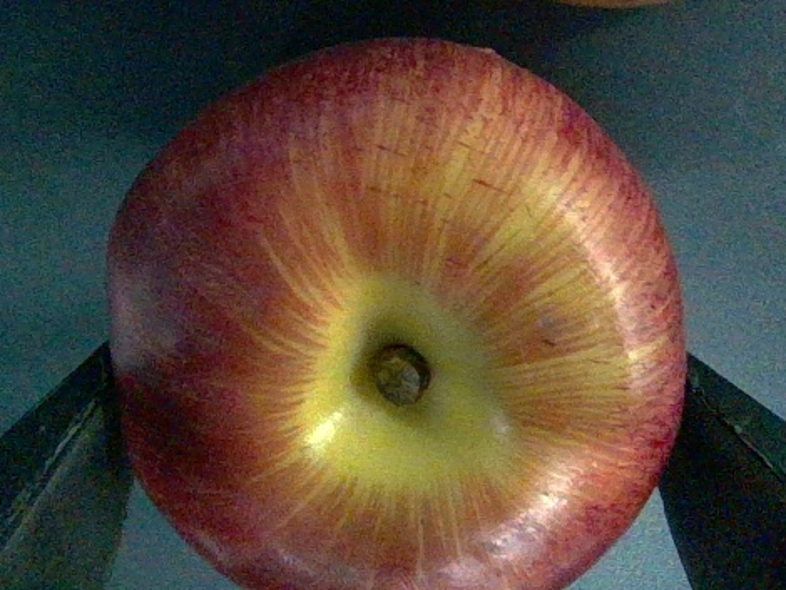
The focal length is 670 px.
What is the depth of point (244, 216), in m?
0.071
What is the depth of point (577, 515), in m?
0.073
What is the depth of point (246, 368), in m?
0.071
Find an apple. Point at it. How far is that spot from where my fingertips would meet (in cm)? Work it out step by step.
Where the fingertips would meet: at (388, 353), depth ≈ 10.0 cm
Apple: at (397, 336), depth ≈ 7.4 cm
Forward = object depth - fingertip depth = 7.4 - 10.0 = -2.6 cm
Right of the fingertips ≈ -0.1 cm
Down from the fingertips ≈ -0.8 cm
Straight-line distance = √(forward² + right² + down²) = √((-2.6)² + (-0.1)² + (-0.8)²) = 2.7 cm
